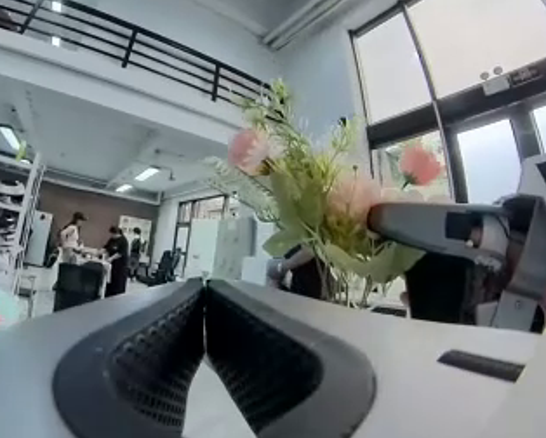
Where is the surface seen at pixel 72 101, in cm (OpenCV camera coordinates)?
(-210.4, -118.9, 205.0)

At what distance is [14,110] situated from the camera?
230.2cm

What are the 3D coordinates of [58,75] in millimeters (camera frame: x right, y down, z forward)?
(-2137, -1394, 1797)

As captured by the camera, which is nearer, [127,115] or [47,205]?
[127,115]

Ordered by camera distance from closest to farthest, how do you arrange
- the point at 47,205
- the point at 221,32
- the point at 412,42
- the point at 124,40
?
the point at 124,40, the point at 412,42, the point at 221,32, the point at 47,205

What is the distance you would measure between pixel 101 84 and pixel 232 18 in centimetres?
286.0

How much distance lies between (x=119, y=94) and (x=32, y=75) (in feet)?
3.175

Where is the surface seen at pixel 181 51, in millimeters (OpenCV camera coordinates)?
(-1175, -2295, 2956)

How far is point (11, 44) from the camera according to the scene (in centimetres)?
135.4

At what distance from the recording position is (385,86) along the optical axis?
3.432 metres

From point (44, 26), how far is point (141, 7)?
1.489 metres

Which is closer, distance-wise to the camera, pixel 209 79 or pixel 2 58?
pixel 2 58

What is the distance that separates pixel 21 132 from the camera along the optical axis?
2.878m

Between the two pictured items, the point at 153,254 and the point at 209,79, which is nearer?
the point at 209,79

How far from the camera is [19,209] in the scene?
1.695 m

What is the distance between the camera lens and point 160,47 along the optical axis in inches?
112.60

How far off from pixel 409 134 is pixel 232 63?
2.799 metres

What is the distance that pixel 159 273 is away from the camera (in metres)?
5.695

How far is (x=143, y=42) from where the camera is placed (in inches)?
100.24

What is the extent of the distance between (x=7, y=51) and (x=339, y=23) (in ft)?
15.199

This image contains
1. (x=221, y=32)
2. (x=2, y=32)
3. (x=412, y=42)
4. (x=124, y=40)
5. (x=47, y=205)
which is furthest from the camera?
(x=47, y=205)

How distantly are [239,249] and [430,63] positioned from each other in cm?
372.8

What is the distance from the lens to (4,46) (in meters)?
1.312
